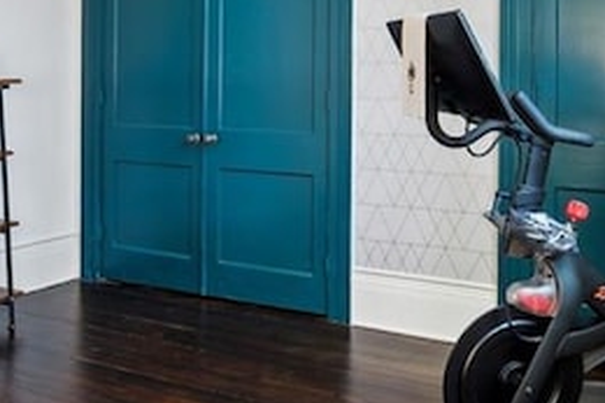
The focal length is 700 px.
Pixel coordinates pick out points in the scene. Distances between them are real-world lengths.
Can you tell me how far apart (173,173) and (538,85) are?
7.04 feet

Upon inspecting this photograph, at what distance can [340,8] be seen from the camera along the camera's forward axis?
3380 millimetres

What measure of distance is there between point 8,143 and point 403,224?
228 centimetres

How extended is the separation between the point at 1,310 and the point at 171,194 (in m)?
1.04

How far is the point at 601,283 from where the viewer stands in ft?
6.87

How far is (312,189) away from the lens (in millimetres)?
3636

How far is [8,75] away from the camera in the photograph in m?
3.99

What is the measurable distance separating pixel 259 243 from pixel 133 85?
49.0 inches

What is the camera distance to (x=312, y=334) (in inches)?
137

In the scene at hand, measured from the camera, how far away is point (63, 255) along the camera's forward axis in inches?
176

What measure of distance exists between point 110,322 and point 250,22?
168cm

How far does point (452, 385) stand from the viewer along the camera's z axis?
2.14m

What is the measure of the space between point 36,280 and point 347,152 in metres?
2.06

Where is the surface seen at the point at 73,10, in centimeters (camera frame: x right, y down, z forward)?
(-141, -119, 430)

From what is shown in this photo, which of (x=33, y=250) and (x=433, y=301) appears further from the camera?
(x=33, y=250)

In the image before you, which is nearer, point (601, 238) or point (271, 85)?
point (601, 238)

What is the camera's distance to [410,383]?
2.90m

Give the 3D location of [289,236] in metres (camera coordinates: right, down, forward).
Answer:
(-0.06, 0.16, 3.76)

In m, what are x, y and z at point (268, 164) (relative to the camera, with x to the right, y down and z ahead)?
(-0.17, -0.21, 3.75)

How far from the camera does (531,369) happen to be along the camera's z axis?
202 cm
